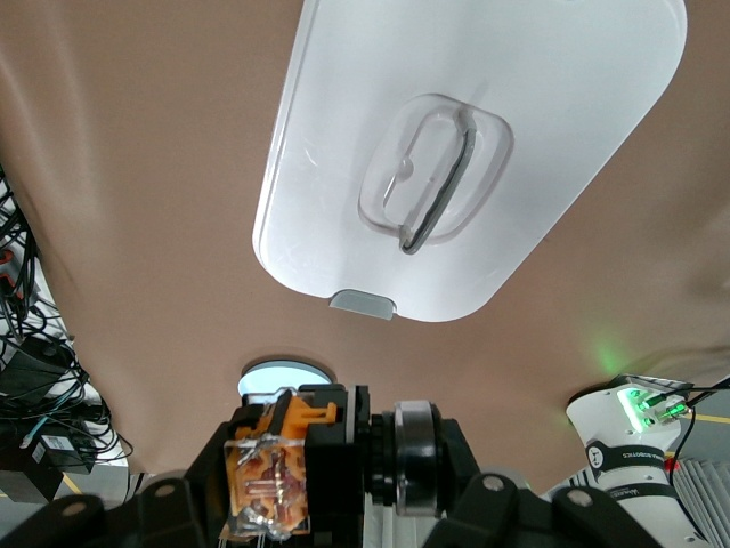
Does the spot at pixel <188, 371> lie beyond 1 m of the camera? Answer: no
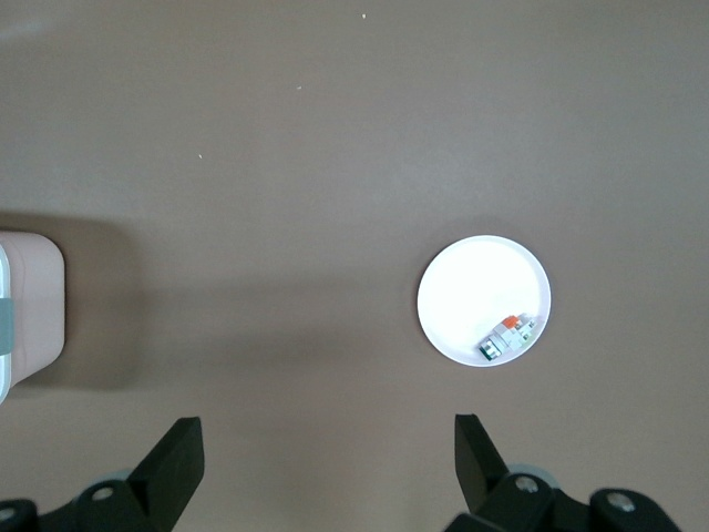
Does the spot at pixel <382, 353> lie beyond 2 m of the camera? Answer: no
